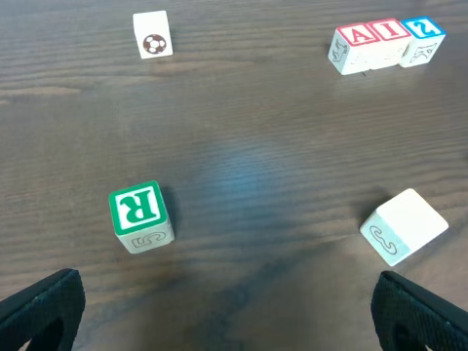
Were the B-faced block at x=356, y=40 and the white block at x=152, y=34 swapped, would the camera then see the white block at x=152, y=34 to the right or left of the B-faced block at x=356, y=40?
Right.
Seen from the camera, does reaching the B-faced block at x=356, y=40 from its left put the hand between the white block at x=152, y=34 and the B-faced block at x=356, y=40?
Yes.
